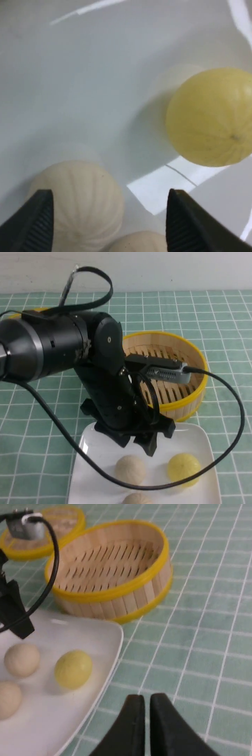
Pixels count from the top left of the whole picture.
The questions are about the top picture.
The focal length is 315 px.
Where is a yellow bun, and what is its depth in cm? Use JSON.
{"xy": [219, 115], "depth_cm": 15.0}
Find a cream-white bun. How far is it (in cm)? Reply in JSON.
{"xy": [82, 199], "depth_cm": 14.7}
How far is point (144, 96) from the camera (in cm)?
17.8
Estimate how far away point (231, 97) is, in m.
0.15
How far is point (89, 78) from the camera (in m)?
0.17
